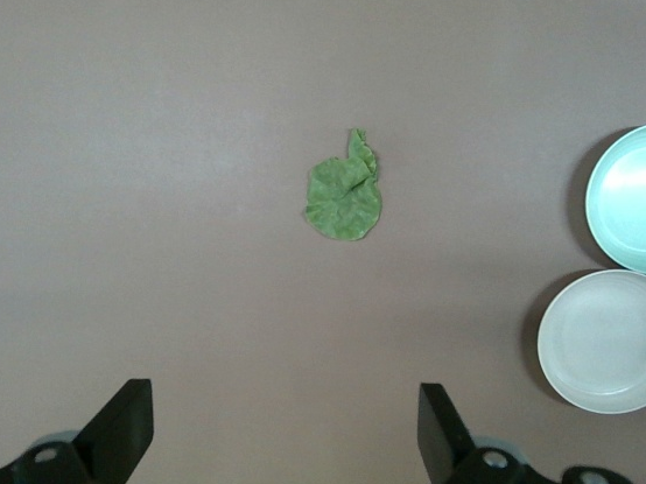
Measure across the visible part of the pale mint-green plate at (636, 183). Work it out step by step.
Real span ≈ 18.2 cm
Edges: (634, 130), (634, 269)
Span in pixels = 269 − 130 = 139 px
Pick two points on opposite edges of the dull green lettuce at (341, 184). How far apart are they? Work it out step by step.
Real span ≈ 9.0 cm
Edges: (309, 184), (376, 184)
Span in pixels = 376 − 309 = 67 px
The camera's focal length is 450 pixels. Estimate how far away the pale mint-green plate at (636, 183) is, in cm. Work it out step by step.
Distance from the camera = focal length × real span ÷ span in pixels = 450 × 18.2 ÷ 139 = 58.9 cm
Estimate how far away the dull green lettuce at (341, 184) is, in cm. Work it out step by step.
Distance from the camera = focal length × real span ÷ span in pixels = 450 × 9.0 ÷ 67 = 60.4 cm
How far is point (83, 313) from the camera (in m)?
0.66
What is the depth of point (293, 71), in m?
0.61
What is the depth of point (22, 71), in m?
0.63
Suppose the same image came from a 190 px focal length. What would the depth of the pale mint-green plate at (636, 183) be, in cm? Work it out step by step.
Distance from the camera = focal length × real span ÷ span in pixels = 190 × 18.2 ÷ 139 = 24.9 cm
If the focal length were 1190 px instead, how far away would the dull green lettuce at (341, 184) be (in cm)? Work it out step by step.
Distance from the camera = focal length × real span ÷ span in pixels = 1190 × 9.0 ÷ 67 = 159.9 cm
